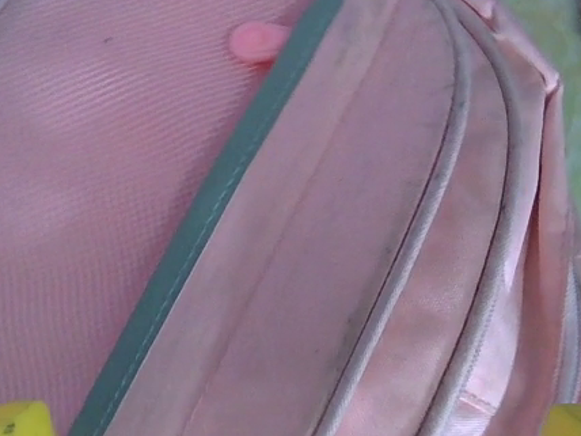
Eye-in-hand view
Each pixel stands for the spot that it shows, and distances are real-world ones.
the spot at (194, 209) ↔ the spot at (527, 26) distance ... 234 mm
straight-line distance the spot at (375, 393) to the spot at (37, 325) ... 96 mm
measured depth of the spot at (212, 376) ... 141 mm
the spot at (194, 209) z distance from camera ... 152 mm
camera proximity the spot at (527, 26) vs the spot at (375, 393) ... The spot at (375, 393)
distance camera to the spot at (490, 139) ... 170 mm
direct distance the spot at (212, 376)–the spot at (490, 139) ... 112 mm
